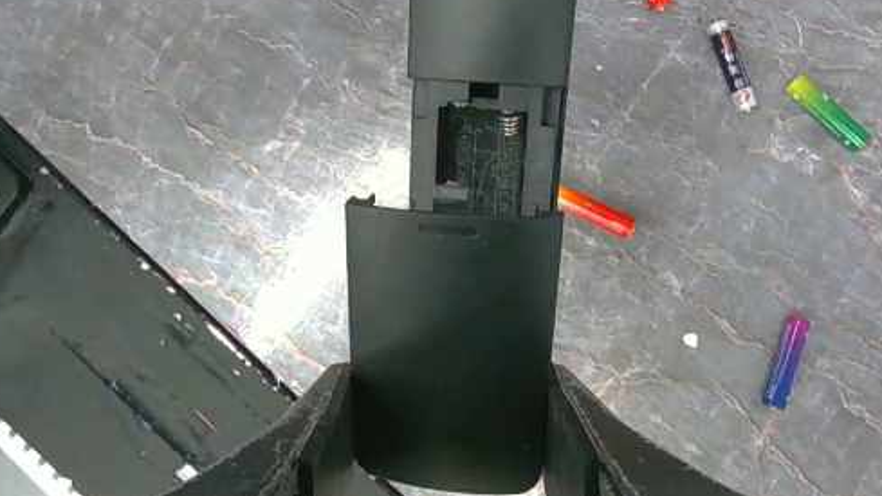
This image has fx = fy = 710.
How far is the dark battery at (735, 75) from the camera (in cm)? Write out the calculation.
Actual size ≈ 4.4 cm
Edges: (716, 21), (748, 111)
Size in pixels = √((748 − 716)² + (111 − 21)²) = 96 px
Depth = focal length × actual size / size in pixels = 710 × 4.4 / 96 = 32.5 cm
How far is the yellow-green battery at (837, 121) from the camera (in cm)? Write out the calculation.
Actual size ≈ 4.3 cm
Edges: (792, 81), (863, 145)
Size in pixels = √((863 − 792)² + (145 − 81)²) = 96 px
Depth = focal length × actual size / size in pixels = 710 × 4.3 / 96 = 31.8 cm
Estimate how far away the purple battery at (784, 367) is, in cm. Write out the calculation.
Actual size ≈ 4.2 cm
Edges: (772, 406), (800, 316)
Size in pixels = √((800 − 772)² + (406 − 316)²) = 94 px
Depth = focal length × actual size / size in pixels = 710 × 4.2 / 94 = 31.7 cm
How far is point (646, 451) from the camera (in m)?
0.097
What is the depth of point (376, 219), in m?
0.124
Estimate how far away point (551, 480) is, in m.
0.124
